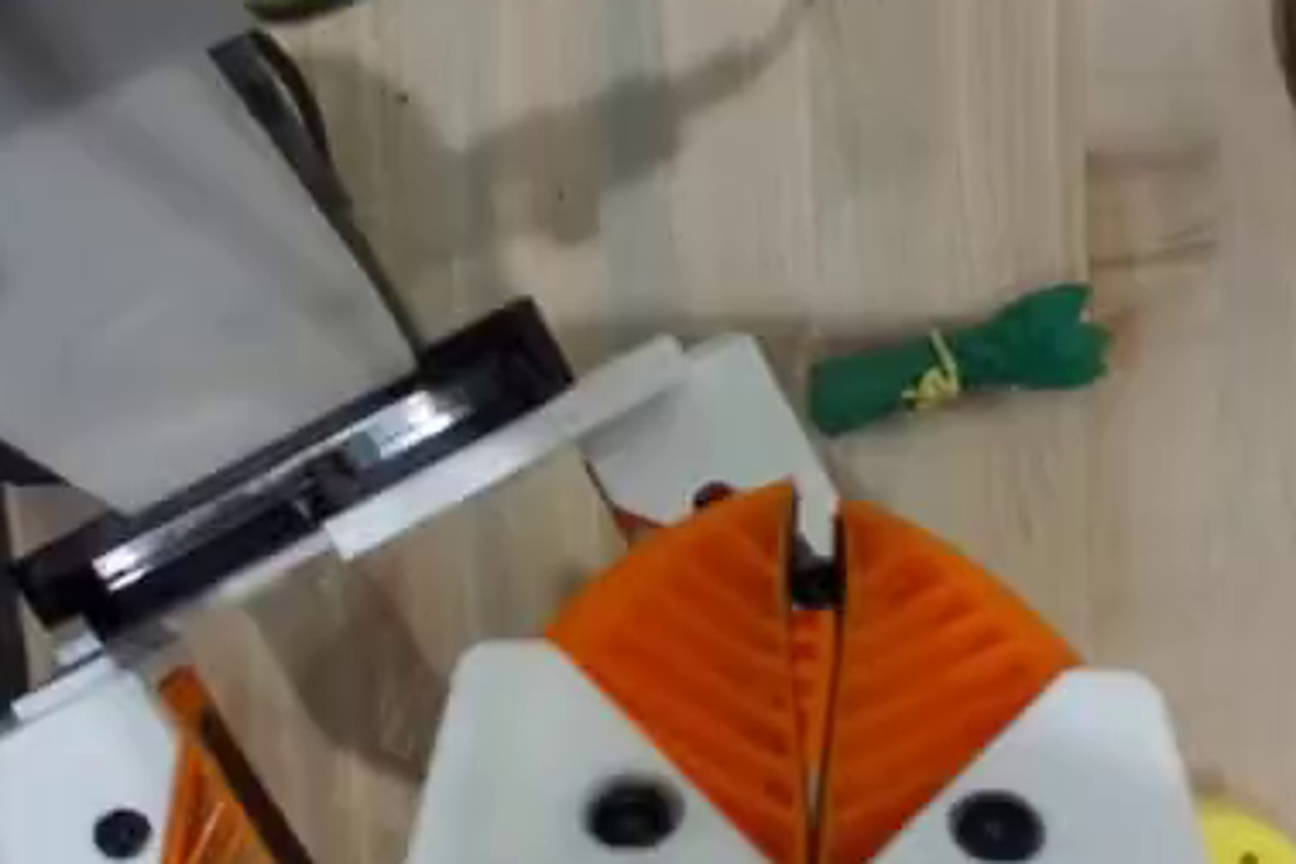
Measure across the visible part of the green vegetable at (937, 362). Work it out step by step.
Physical size ≈ 9.8 cm
Endpoints: (808, 388), (1104, 329)
Size in the image = √((1104 − 808)² + (388 − 329)²) = 302 px
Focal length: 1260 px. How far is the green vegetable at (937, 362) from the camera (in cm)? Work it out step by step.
Distance from the camera = focal length × physical size ÷ size in the image = 1260 × 9.8 ÷ 302 = 40.9 cm
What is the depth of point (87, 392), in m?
0.182
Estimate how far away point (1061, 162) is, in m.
0.422
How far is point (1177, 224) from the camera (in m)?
0.428
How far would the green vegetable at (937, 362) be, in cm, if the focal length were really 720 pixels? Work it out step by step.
Distance from the camera = focal length × physical size ÷ size in the image = 720 × 9.8 ÷ 302 = 23.4 cm
